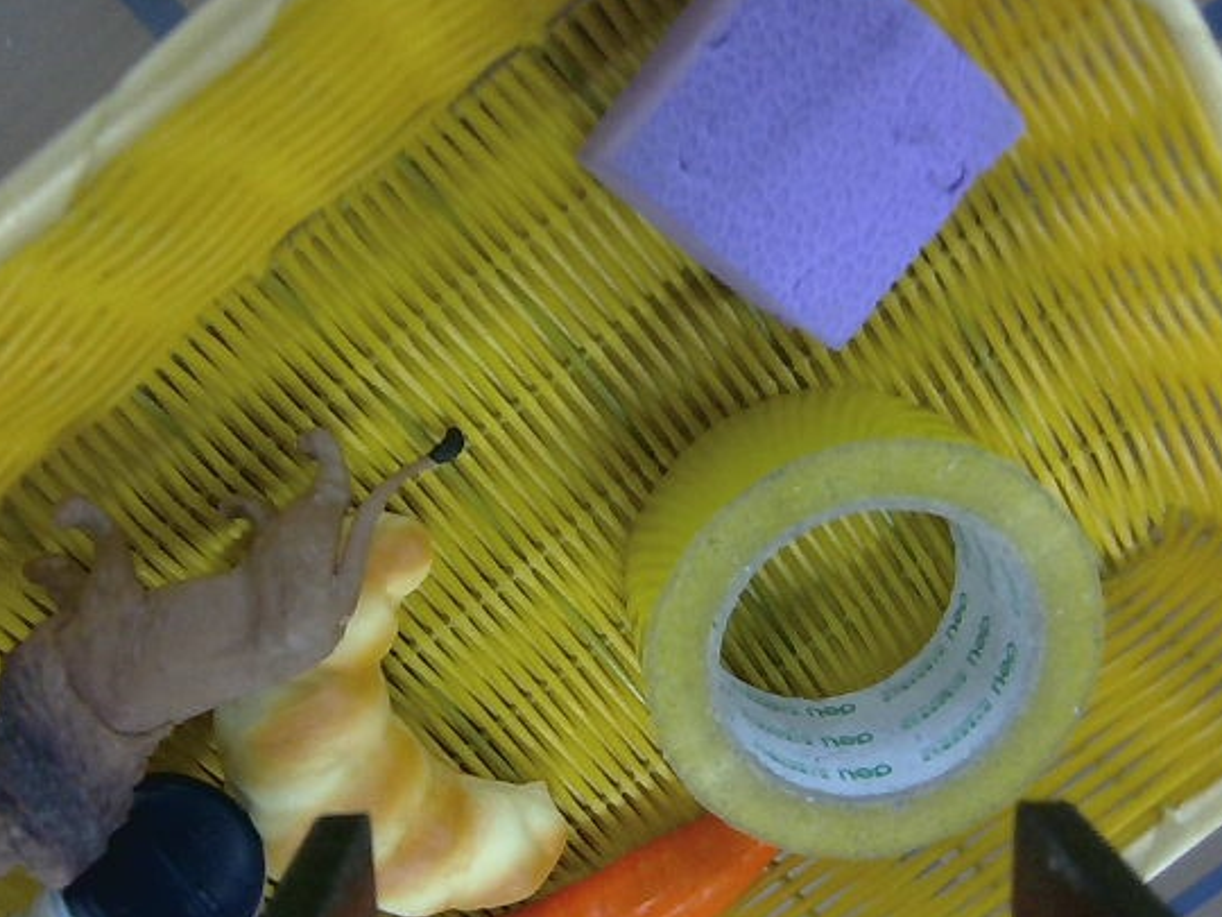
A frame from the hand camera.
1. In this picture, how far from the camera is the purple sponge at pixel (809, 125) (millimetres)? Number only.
191
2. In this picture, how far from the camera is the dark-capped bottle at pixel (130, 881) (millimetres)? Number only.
231
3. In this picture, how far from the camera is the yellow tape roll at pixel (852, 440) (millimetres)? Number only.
227
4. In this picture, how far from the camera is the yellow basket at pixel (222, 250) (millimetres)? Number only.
233
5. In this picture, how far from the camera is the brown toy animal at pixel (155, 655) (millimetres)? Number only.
224
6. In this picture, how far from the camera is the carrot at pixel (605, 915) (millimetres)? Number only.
291
